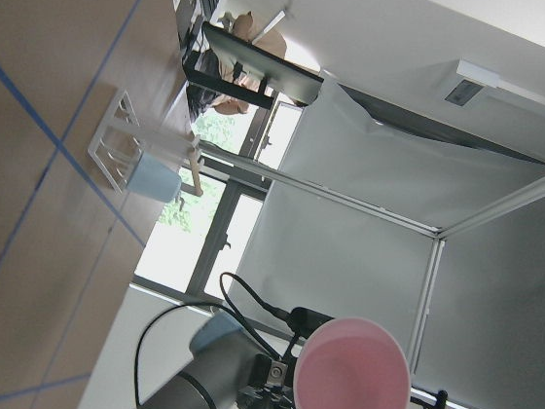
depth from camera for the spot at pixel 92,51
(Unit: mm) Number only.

685

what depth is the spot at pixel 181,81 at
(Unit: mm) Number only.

1175

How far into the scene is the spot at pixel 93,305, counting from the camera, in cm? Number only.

113.3

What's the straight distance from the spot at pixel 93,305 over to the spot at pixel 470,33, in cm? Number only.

220.7

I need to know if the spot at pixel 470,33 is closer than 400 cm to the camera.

yes

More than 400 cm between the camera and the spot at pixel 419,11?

no

